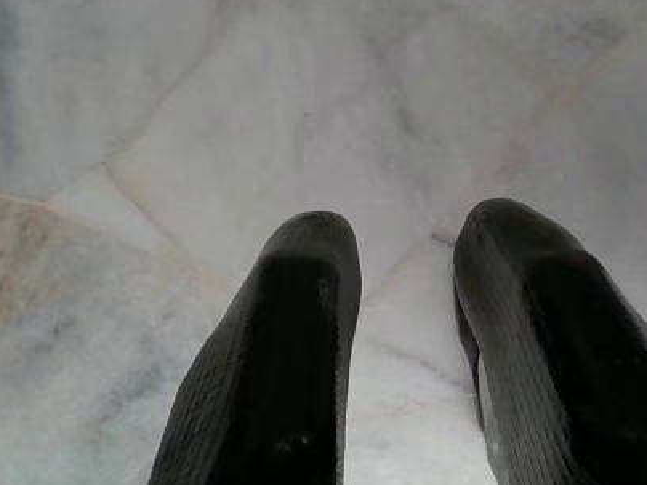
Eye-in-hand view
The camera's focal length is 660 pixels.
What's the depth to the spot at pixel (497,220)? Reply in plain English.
The distance between the lens and the spot at pixel (497,220) is 8.9 cm.
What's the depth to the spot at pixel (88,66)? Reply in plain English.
The distance between the lens and the spot at pixel (88,66) is 77.9 cm.
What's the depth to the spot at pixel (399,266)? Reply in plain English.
The distance between the lens and the spot at pixel (399,266) is 69.1 cm.
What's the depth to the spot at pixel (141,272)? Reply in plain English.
The distance between the lens and the spot at pixel (141,272) is 76.6 cm.
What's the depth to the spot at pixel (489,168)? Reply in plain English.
The distance between the lens and the spot at pixel (489,168) is 66.8 cm.
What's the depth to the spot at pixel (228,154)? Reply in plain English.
The distance between the lens and the spot at pixel (228,154) is 73.6 cm.
